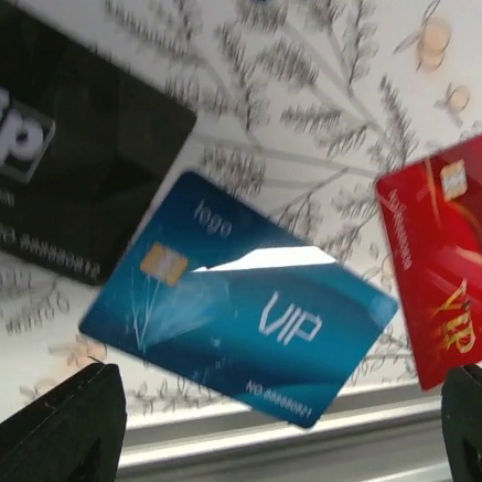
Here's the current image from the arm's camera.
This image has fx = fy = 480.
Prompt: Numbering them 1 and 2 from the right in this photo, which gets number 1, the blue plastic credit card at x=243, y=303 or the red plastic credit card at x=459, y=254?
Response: the red plastic credit card

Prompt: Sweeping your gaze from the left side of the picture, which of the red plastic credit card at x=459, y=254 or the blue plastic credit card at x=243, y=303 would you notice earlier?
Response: the blue plastic credit card

